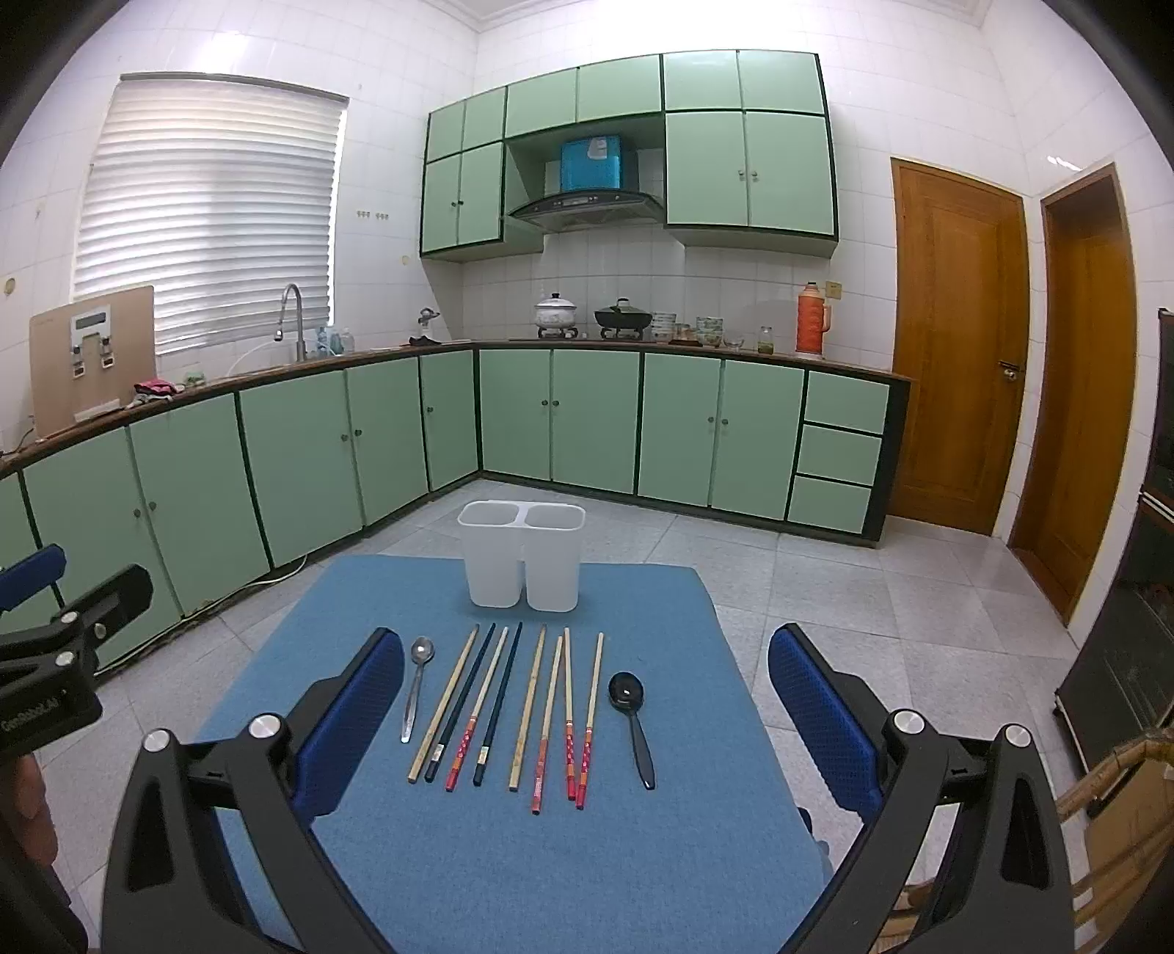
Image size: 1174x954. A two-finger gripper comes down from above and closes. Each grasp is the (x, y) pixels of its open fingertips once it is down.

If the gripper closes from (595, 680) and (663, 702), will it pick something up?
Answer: Yes

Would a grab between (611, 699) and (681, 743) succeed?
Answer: No

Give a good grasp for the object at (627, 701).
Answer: [[598, 699], [651, 691]]

